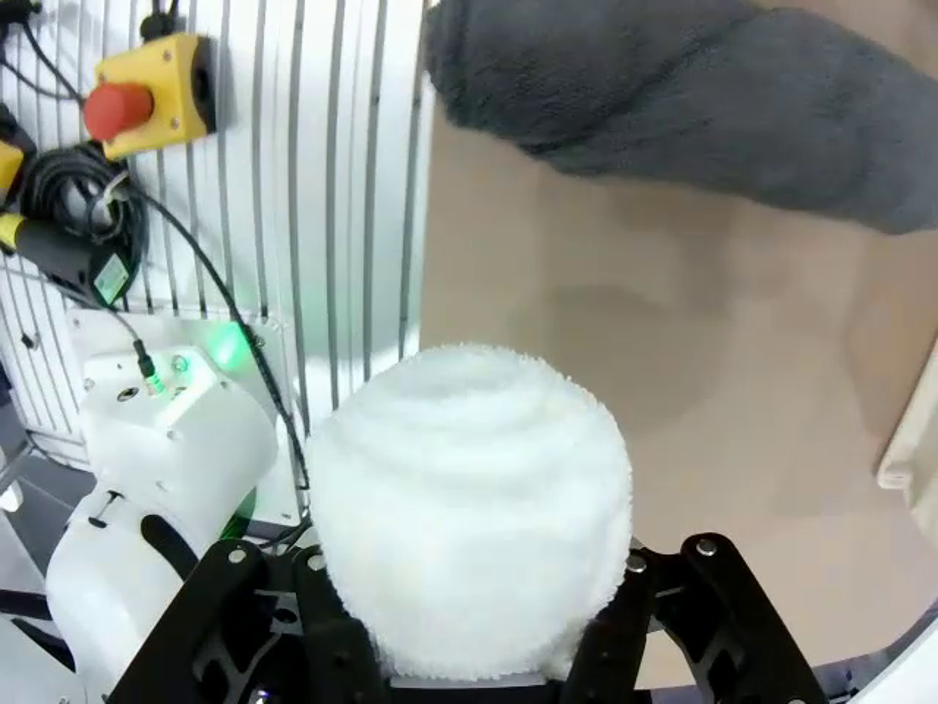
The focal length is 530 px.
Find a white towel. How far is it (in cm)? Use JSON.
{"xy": [471, 477], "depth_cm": 8.6}
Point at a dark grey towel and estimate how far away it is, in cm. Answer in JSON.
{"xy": [777, 109], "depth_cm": 13.1}
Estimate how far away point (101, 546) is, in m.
0.28
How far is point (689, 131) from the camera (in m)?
0.14
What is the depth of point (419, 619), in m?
0.08
